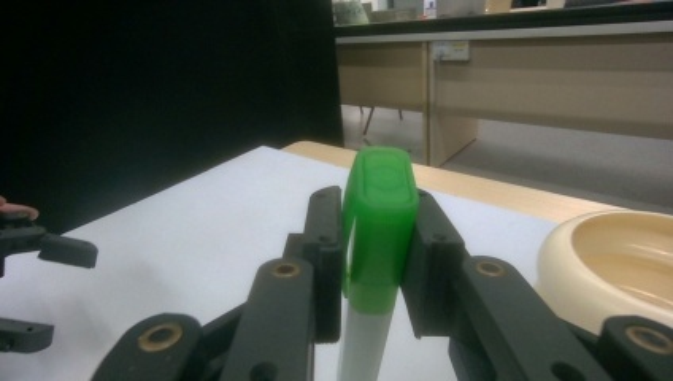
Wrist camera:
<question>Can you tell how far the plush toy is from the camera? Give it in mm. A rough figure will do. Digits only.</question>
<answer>not in this picture</answer>
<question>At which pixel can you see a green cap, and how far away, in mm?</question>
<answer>(x=380, y=227), 82 mm</answer>
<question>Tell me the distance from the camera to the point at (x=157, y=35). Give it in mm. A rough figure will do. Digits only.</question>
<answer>943</answer>
